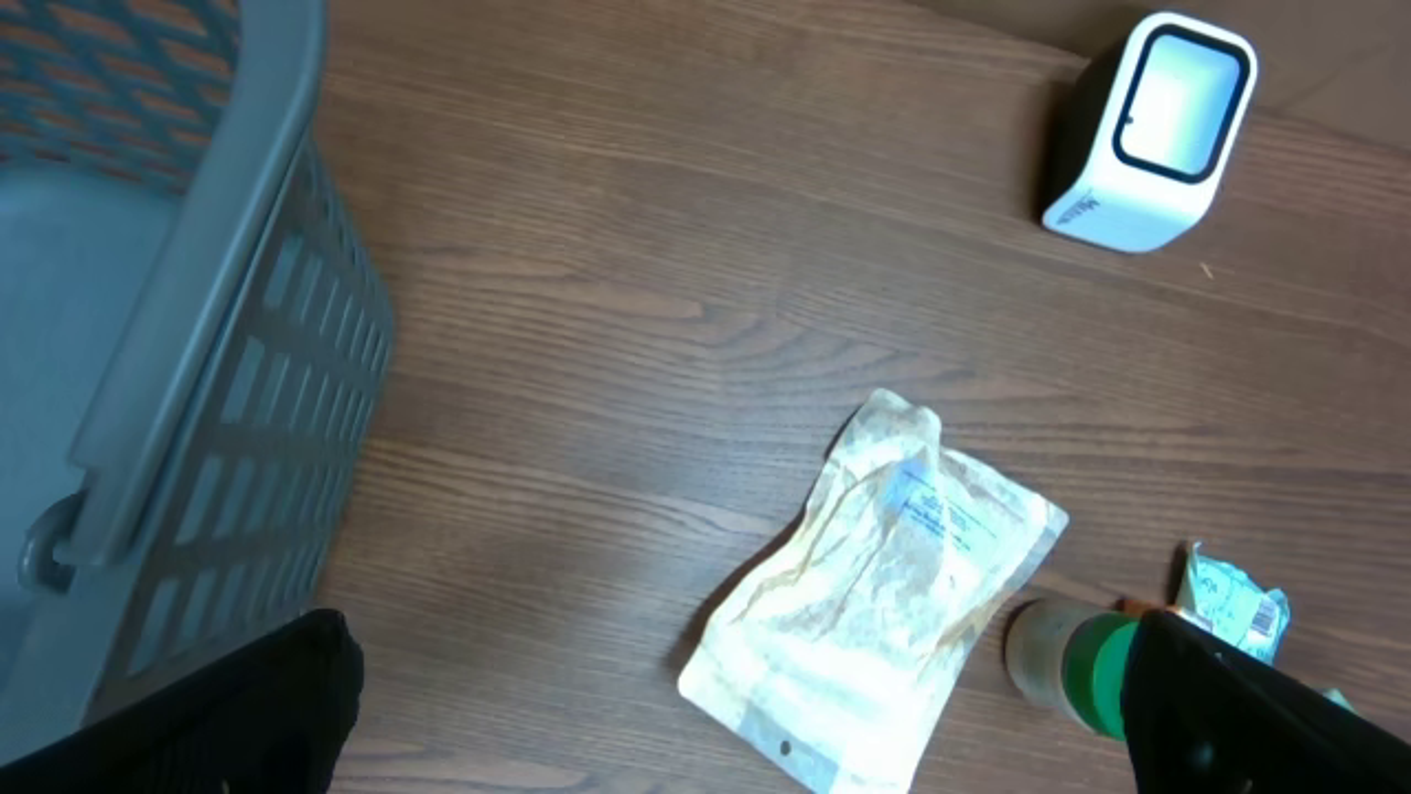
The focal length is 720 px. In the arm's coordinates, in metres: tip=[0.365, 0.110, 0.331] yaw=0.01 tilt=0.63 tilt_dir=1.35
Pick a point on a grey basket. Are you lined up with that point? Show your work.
Grey basket: at (199, 309)
Spot straight below the gripper: (609, 544)
Offset right in the image ≈ -0.102 m
Offset up in the image ≈ 0.061 m
Image right, in the arm's axes = (cos(yaw), sin(yaw)) = (cos(0.01), sin(0.01)) = (1.000, 0.010)
Image up, in the arm's axes = (-sin(yaw), cos(yaw)) = (-0.010, 1.000)
Move = offset right × image right + offset up × image up = -0.102 × (1.000, 0.010) + 0.061 × (-0.010, 1.000) = (-0.103, 0.060) m
Target = tip + move = (0.365, 0.110) + (-0.103, 0.060) = (0.262, 0.170) m
Distance to move = √((-0.103)² + 0.060²) = 0.119 m
Lined up (within 0.02 m)? 0.119 ≥ 0.02, so no
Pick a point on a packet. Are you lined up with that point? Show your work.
Packet: at (845, 629)
Spot straight below the gripper: (609, 544)
Offset right in the image ≈ 0.136 m
Offset up in the image ≈ -0.046 m
Image right, in the arm's axes = (cos(yaw), sin(yaw)) = (cos(0.01), sin(0.01)) = (1.000, 0.010)
Image up, in the arm's axes = (-sin(yaw), cos(yaw)) = (-0.010, 1.000)
Move = offset right × image right + offset up × image up = 0.136 × (1.000, 0.010) + (-0.046) × (-0.010, 1.000) = (0.136, -0.045) m
Target = tip + move = (0.365, 0.110) + (0.136, -0.045) = (0.501, 0.065) m
Distance to move = √(0.136² + (-0.045)²) = 0.143 m
Lined up (within 0.02 m)? 0.143 ≥ 0.02, so no
